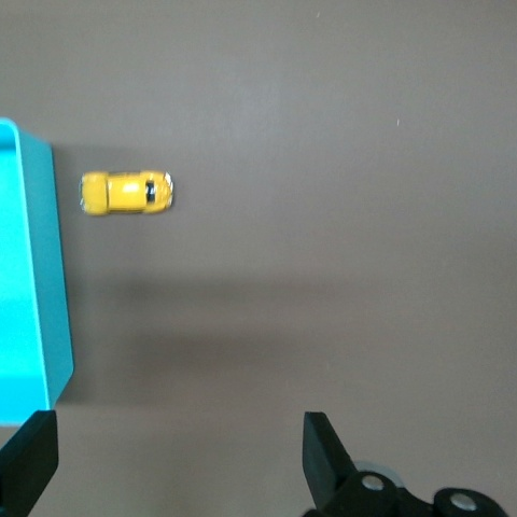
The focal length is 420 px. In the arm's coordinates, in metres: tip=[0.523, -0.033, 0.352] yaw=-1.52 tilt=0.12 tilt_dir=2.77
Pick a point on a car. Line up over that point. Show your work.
Car: pixel (128, 194)
Spot straight below the gripper: (214, 255)
Error right in the picture ≈ -0.097 m
Error up in the picture ≈ 0.078 m
Picture right, in the arm's axes = (cos(yaw), sin(yaw)) = (cos(-1.52), sin(-1.52)) = (0.051, -0.999)
Picture up, in the arm's axes = (-sin(yaw), cos(yaw)) = (0.999, 0.051)
Move = error right × picture right + error up × picture up = -0.097 × (0.051, -0.999) + 0.078 × (0.999, 0.051) = (0.073, 0.101) m
New position = tip + move = (0.523, -0.033) + (0.073, 0.101) = (0.596, 0.068) m
Length of the move = √(0.073² + 0.101²) = 0.125 m
Already lined up (within 0.02 m)? 0.125 ≥ 0.02, so no
